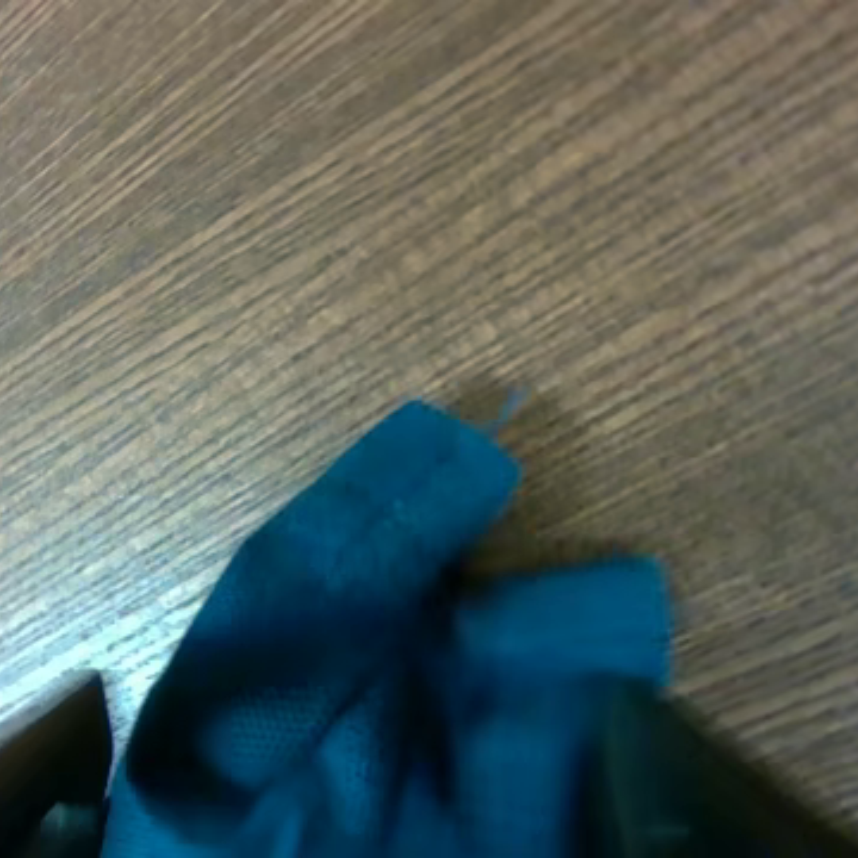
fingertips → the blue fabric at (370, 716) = 11 mm.
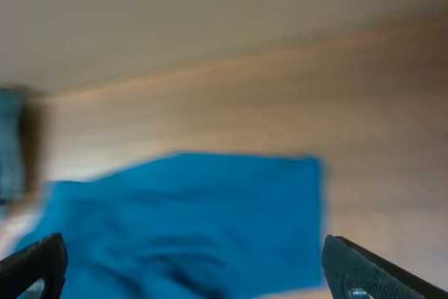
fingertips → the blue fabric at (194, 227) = 305 mm.
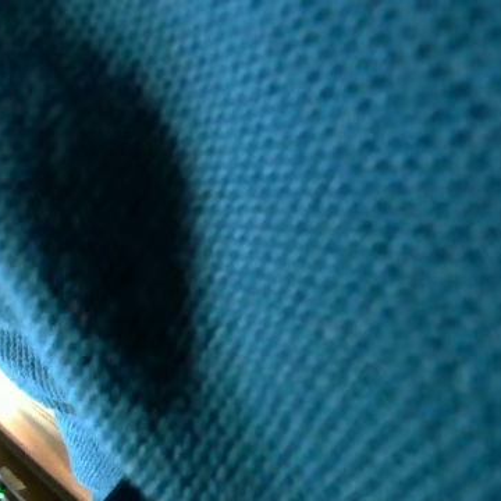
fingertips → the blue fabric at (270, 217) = 48 mm.
